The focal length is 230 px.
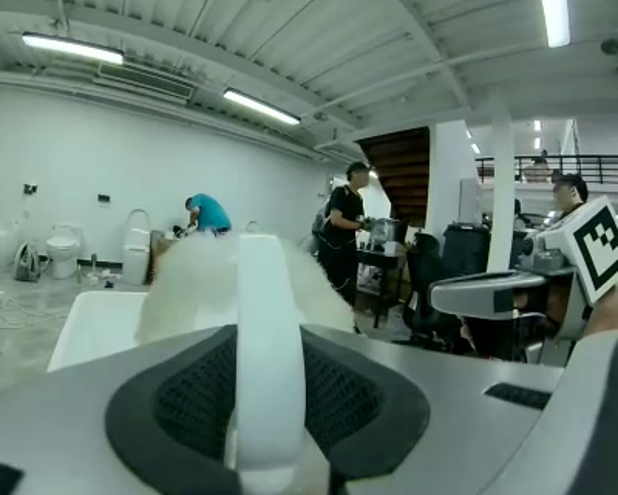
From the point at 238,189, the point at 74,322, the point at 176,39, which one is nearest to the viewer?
the point at 74,322

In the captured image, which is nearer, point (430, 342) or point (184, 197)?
point (430, 342)

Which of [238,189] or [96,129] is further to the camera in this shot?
[238,189]

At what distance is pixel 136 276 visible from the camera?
2427 mm

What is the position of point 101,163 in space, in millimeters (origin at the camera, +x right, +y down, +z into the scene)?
(-2861, -1127, 2308)

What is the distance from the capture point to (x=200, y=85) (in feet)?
7.79

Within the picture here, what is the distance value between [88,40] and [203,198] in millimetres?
2432

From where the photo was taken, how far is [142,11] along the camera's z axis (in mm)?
1118

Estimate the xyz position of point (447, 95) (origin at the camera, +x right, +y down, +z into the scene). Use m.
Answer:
(1.773, -1.753, 2.393)

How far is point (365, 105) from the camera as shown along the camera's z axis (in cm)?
306.8

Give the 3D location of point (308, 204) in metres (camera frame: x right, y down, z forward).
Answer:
(-0.003, -0.908, 5.005)

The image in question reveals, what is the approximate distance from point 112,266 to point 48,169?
5.537 ft

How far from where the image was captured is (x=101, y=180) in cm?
235.7

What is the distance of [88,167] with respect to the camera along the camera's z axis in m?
2.20

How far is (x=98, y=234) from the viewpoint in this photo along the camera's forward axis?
2460 mm

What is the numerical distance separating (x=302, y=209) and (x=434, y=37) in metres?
3.77

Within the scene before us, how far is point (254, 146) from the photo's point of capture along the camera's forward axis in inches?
154.42

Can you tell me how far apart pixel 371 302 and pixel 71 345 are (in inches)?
125.60

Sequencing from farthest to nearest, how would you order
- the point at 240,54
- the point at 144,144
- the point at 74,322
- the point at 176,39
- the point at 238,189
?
the point at 238,189 → the point at 144,144 → the point at 240,54 → the point at 176,39 → the point at 74,322

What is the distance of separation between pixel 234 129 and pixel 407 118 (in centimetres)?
255.8

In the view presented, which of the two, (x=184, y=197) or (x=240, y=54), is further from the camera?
(x=184, y=197)

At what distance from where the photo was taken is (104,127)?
222.1cm

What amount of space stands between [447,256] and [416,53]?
7.778 feet
